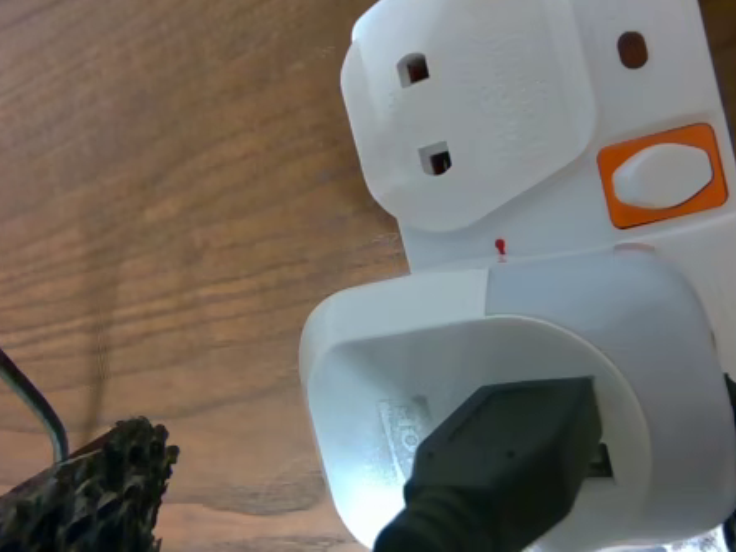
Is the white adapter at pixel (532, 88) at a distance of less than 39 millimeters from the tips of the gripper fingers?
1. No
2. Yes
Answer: 1
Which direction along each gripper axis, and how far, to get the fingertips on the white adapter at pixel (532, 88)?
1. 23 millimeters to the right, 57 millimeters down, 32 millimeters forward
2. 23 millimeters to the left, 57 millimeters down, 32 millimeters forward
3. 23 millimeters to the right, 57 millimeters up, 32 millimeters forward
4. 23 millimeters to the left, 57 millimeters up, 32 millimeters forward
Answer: 3
